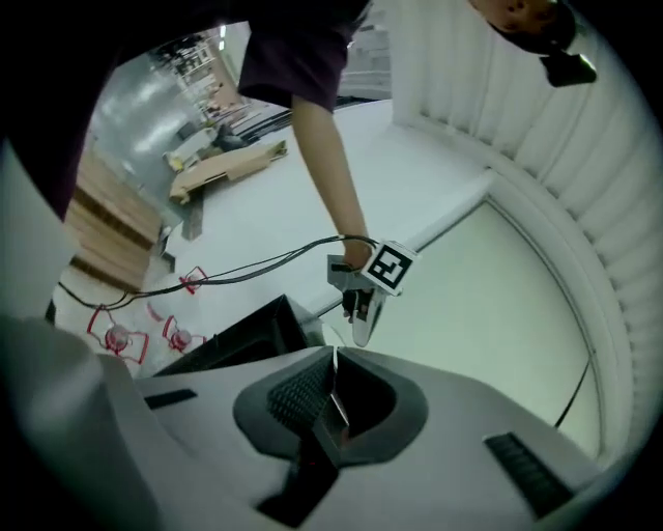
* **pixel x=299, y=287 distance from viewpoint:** 69 centimetres
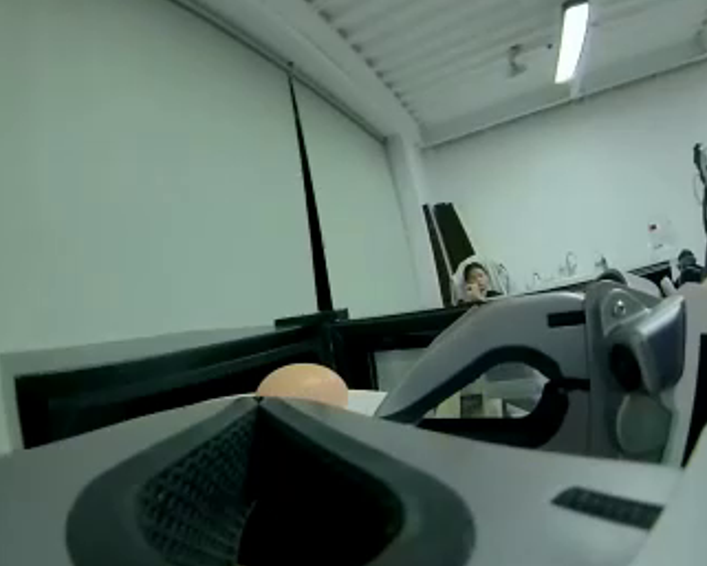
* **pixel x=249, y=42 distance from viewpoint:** 172 centimetres
